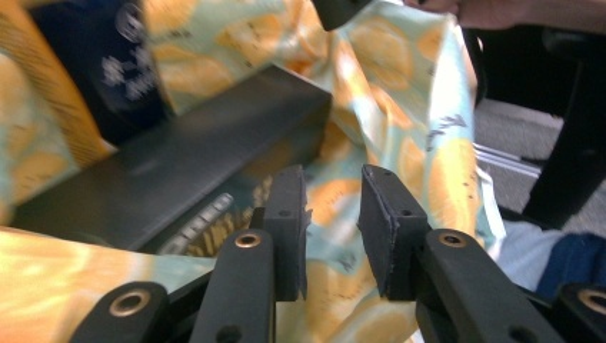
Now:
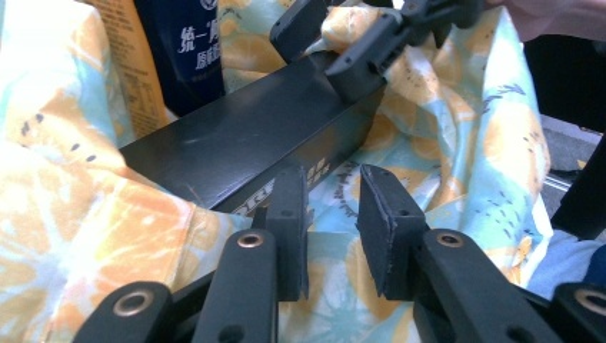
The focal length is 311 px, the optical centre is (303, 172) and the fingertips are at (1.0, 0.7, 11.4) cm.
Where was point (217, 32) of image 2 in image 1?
[150, 58]
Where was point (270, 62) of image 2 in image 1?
[217, 83]
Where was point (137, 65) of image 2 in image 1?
[64, 99]
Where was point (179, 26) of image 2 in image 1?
[98, 56]
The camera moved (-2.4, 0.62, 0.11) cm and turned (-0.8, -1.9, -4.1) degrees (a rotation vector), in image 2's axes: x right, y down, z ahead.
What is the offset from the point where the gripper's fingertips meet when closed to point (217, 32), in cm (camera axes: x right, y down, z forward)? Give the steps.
Match in image 1: (150, 58)
Lens distortion: small
With the camera's turn undone = (150, 58) rotated by (0.8, 1.9, 4.1) degrees = (170, 45)
Parallax in x = 170 − 217 = -47 px
Pixels from centre = 170 − 303 = -133 px
Depth = (focal length × move right − pixels from centre × move ahead) ÷ parallax = (311 × (-2.4) − (-133) × 0.11) ÷ (-47) = (-746.4 − (-14.63)) ÷ (-47) = -731.77 ÷ (-47) = 15.6 cm
Right of the camera = (x − centre x) × depth ÷ focal length = (217 − 303) × 15.6 ÷ 311 = -4.3 cm
Down from the camera = (y − centre y) × depth ÷ focal length = (32 − 172) × 15.6 ÷ 311 = -7.0 cm
Offset = (right, down, depth) − fingertips = (-4.3, -7.0, 15.6) − (1.0, 0.7, 11.4) = (-5.3, -7.7, 4.2) cm
If I closed now, would that point be between the fingertips? no
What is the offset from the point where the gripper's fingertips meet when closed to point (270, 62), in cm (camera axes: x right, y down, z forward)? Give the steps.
Match in image 1: (217, 83)
Lens distortion: small
With the camera's turn undone = (217, 83) rotated by (0.8, 1.9, 4.1) degrees = (234, 73)
Parallax in x = 234 − 270 = -36 px
Pixels from centre = 234 − 303 = -69 px
Depth = (focal length × move right − pixels from centre × move ahead) ÷ parallax = (311 × (-2.4) − (-69) × 0.11) ÷ (-36) = (-746.4 − (-7.59)) ÷ (-36) = -738.81 ÷ (-36) = 20.5 cm
Right of the camera = (x − centre x) × depth ÷ focal length = (270 − 303) × 20.5 ÷ 311 = -2.2 cm
Down from the camera = (y − centre y) × depth ÷ focal length = (62 − 172) × 20.5 ÷ 311 = -7.3 cm
Offset = (right, down, depth) − fingertips = (-2.2, -7.3, 20.5) − (1.0, 0.7, 11.4) = (-3.2, -8.0, 9.1) cm
If I closed now, would that point be between the fingertips? no
